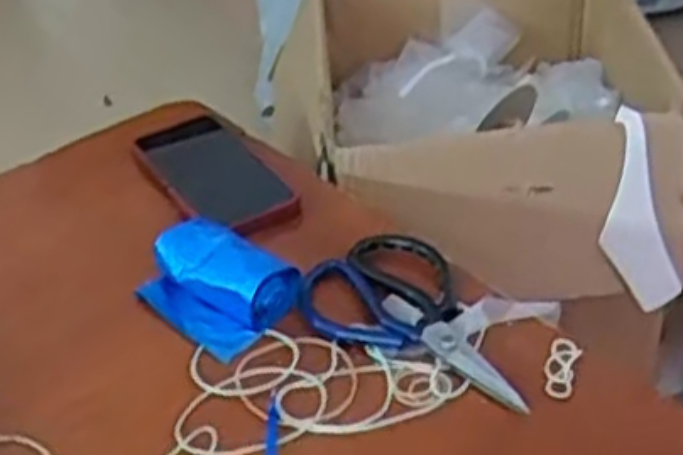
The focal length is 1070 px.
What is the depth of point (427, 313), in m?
0.717
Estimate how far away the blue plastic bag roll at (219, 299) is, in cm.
73.8
